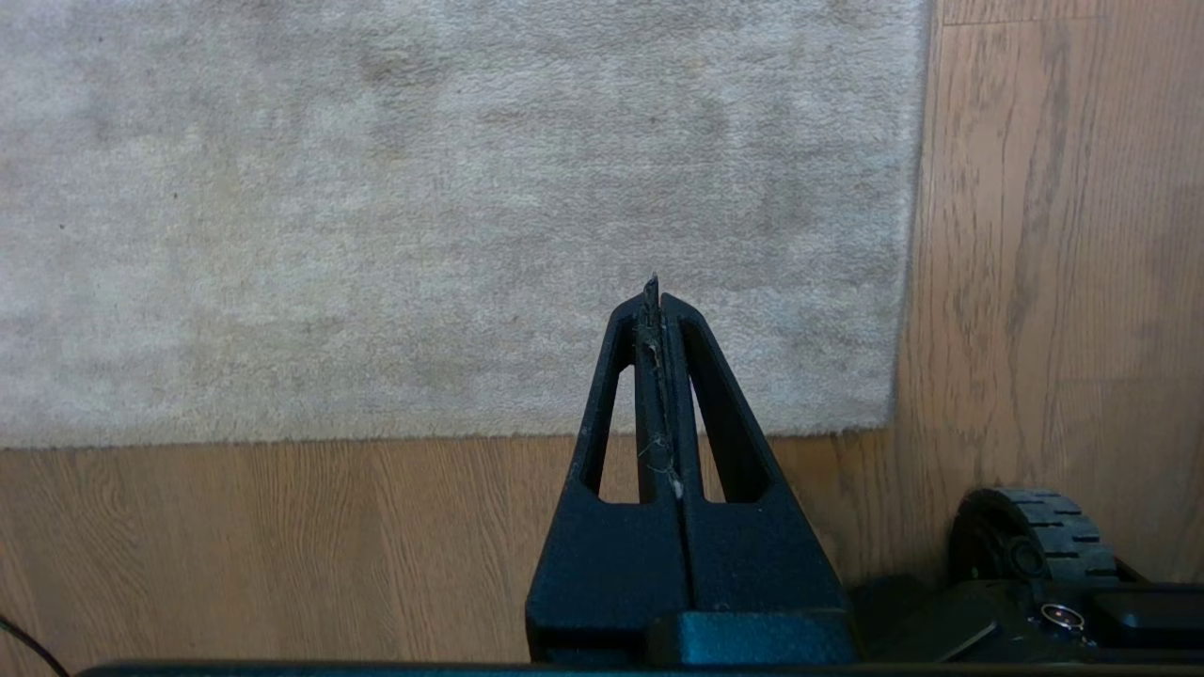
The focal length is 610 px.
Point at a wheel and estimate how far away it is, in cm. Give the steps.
Pixel: (1021, 537)
Endpoints: (950, 535), (1100, 535)
Span in pixels = 1100 − 950 = 150 px
Physical span ≈ 12.7 cm
Depth = focal length × physical span ÷ span in pixels = 610 × 12.7 ÷ 150 = 51.6 cm
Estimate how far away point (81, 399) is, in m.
0.597
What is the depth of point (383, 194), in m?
0.522
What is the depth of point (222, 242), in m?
0.542
